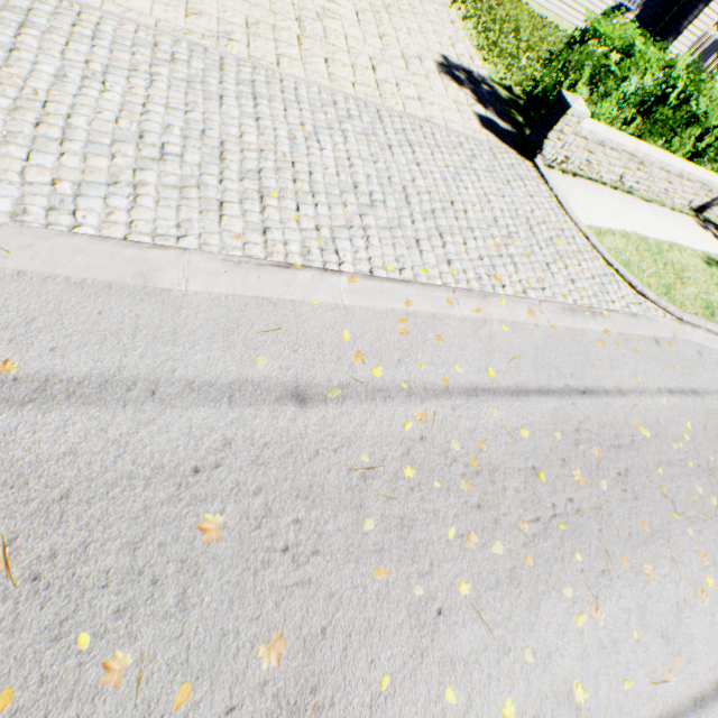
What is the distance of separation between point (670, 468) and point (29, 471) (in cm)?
581

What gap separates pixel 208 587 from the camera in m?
2.07

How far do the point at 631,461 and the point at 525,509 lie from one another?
67.4 inches

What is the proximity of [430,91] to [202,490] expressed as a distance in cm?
708

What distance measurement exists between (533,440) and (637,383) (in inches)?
87.9

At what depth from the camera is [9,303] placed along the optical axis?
7.62 ft

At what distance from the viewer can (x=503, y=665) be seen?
248cm

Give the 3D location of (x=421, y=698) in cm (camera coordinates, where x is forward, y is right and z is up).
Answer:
(222, 39, -210)

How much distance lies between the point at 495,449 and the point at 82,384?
323 cm

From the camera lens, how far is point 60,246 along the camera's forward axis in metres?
2.61

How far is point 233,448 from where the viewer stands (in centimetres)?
245

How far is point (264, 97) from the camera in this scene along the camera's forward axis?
431 cm

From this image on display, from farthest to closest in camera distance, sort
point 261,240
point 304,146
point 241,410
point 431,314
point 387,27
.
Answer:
point 387,27, point 304,146, point 431,314, point 261,240, point 241,410

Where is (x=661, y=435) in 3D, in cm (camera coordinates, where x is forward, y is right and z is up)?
(430, 362, -92)

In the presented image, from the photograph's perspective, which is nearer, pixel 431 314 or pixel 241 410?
pixel 241 410

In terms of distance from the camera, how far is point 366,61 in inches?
229

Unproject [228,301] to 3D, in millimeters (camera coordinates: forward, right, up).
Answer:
(2922, -1064, 470)

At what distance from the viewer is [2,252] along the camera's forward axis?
2.44 metres

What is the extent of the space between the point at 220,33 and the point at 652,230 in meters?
7.99

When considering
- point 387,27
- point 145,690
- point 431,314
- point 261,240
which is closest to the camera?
point 145,690

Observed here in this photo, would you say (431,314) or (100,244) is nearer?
(100,244)

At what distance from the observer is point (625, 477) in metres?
3.75

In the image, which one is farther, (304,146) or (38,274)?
(304,146)
